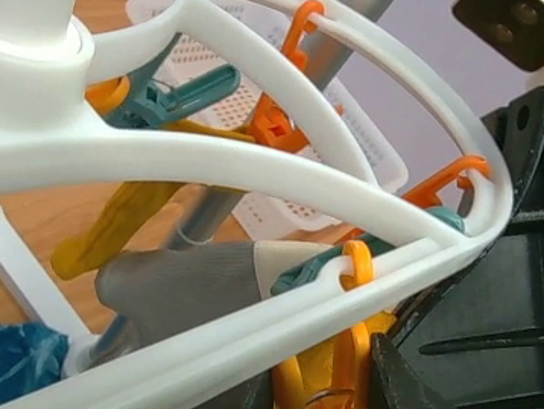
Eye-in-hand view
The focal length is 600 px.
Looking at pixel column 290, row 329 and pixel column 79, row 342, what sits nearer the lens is pixel column 290, row 329.
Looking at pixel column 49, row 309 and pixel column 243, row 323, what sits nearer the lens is pixel column 243, row 323.
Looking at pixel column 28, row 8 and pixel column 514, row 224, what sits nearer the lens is pixel column 28, row 8.
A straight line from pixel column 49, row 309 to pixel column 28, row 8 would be 48 centimetres long.
